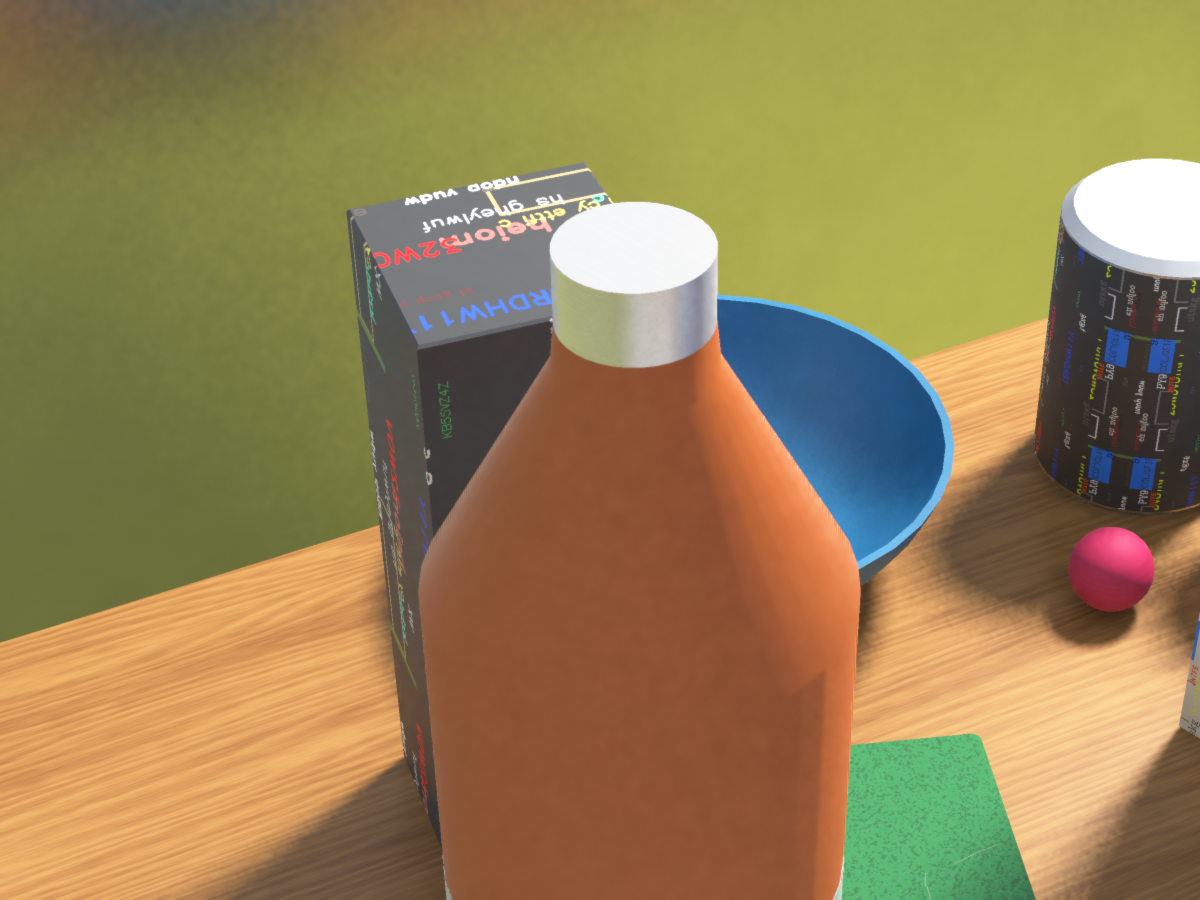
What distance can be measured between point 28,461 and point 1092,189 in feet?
1.58

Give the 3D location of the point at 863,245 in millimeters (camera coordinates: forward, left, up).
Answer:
(1156, -133, 103)

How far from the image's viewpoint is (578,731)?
1.390 ft

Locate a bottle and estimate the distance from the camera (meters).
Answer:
[640,610], 0.418 meters

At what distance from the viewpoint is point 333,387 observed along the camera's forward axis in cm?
106.0

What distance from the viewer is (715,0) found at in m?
1.03

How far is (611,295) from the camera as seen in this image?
0.40m

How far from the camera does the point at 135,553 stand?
1.06 meters

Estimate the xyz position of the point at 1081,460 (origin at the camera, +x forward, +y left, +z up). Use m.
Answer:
(0.823, -0.173, -0.004)

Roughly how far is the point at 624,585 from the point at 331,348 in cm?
64.6

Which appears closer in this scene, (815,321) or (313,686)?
(313,686)

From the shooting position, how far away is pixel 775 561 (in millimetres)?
427

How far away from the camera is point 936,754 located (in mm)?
689

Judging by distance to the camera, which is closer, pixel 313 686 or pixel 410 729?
pixel 410 729

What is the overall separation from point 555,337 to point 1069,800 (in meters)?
0.37

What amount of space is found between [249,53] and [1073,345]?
364 millimetres

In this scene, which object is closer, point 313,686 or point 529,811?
point 529,811

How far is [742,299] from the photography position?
33.74 inches
